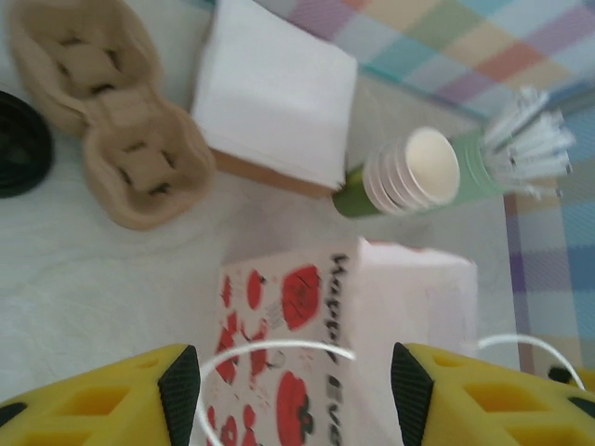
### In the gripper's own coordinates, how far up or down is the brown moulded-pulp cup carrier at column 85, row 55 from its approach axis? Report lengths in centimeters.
7 cm up

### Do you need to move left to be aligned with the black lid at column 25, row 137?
yes

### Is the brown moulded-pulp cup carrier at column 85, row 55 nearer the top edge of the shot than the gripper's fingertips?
yes

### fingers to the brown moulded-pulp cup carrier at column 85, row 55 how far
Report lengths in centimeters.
38 cm

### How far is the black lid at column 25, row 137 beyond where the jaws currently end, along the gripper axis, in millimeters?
269 mm

